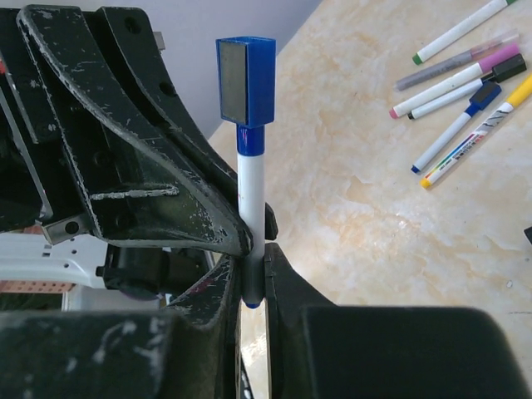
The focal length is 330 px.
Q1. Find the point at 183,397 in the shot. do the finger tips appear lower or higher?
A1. higher

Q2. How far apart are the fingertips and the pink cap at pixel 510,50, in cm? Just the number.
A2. 31.3

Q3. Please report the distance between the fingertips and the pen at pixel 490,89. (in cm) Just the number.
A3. 28.3

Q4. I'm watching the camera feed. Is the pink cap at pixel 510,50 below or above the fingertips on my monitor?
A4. above

